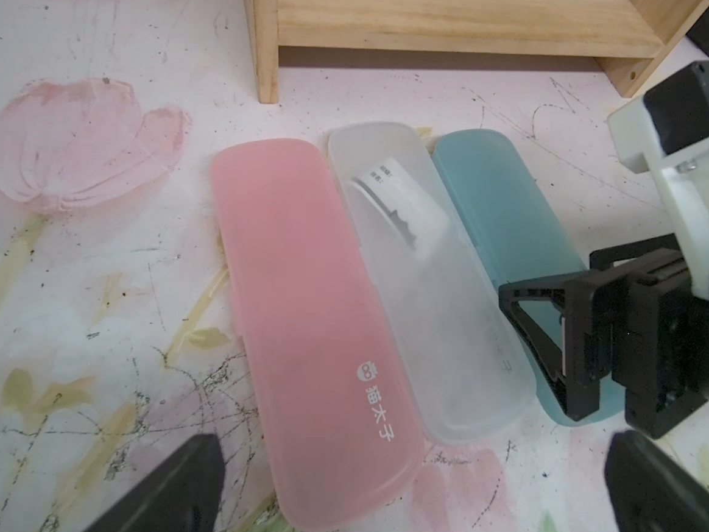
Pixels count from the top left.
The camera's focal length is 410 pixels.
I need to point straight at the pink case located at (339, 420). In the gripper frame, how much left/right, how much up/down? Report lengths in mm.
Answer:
The sideways and vertical offset from the gripper's axis to the pink case located at (339, 420) is 38 mm left and 89 mm down.
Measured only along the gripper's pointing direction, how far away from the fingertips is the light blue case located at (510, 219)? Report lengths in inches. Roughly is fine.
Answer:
About 8 in, forward only.
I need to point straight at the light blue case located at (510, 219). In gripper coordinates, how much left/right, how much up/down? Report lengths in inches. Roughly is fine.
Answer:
The gripper should go 3 in right and 2 in down.
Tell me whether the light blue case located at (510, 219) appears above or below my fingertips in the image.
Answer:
The light blue case located at (510, 219) appears above the fingertips in the image.
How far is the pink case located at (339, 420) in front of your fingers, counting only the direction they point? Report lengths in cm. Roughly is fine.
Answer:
Estimated 8 cm.
